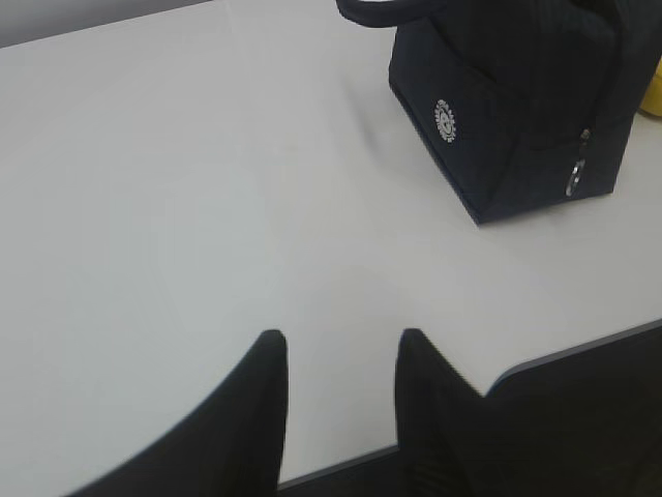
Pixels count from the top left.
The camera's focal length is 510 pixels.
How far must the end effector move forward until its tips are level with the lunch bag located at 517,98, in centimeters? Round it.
25
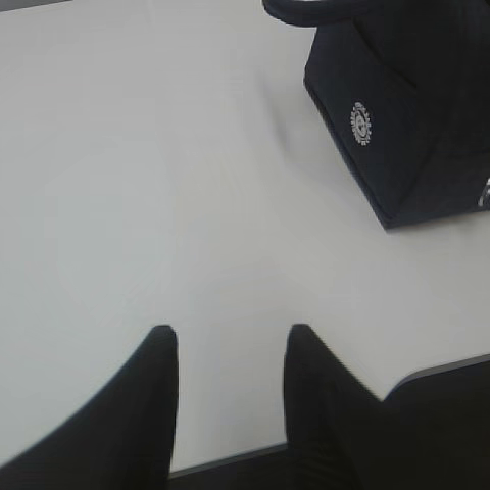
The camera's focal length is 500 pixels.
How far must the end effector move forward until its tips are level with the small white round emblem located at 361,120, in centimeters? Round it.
32
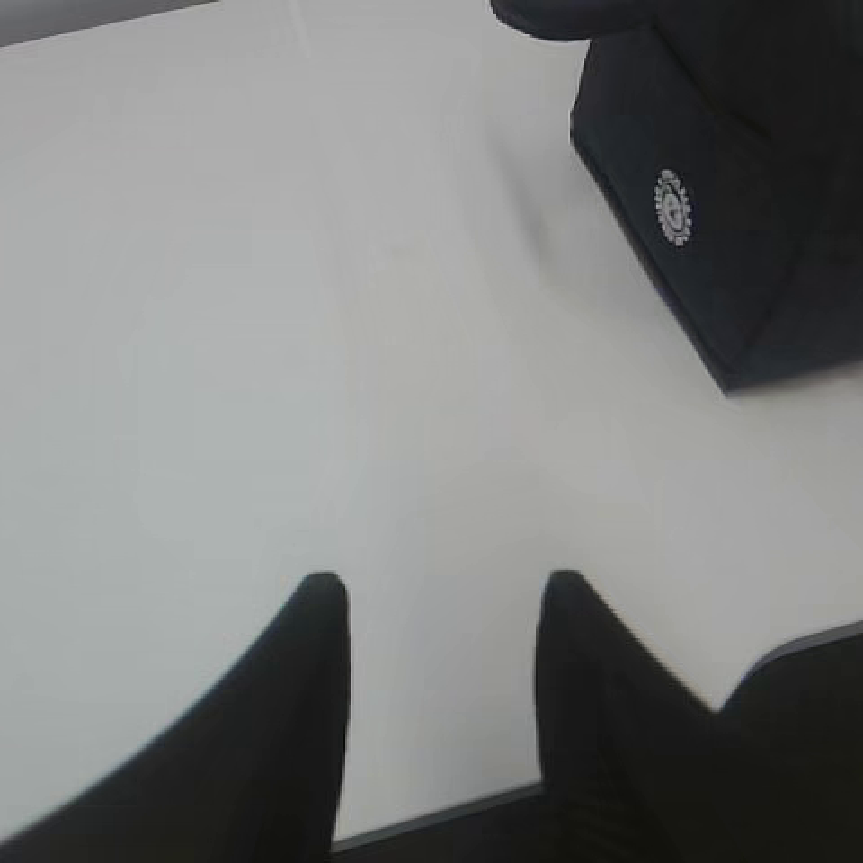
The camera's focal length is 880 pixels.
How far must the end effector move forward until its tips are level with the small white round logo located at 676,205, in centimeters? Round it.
32
